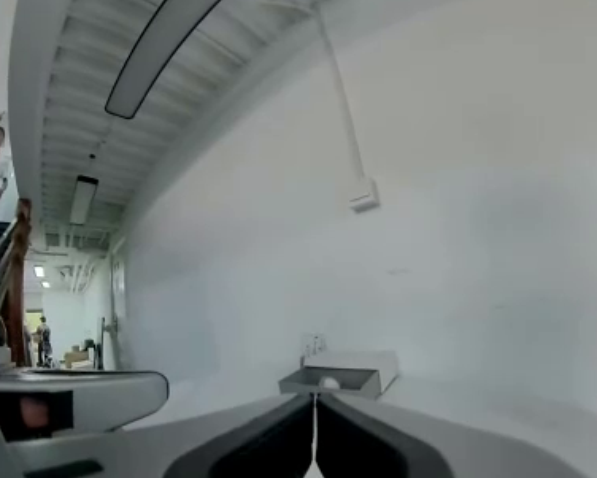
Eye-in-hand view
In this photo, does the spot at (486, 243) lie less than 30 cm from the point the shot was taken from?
No

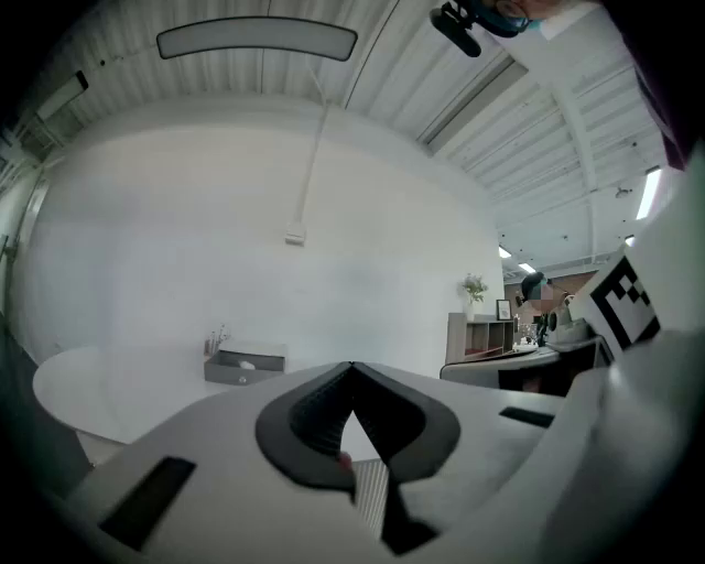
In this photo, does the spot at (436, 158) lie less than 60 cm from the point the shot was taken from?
No

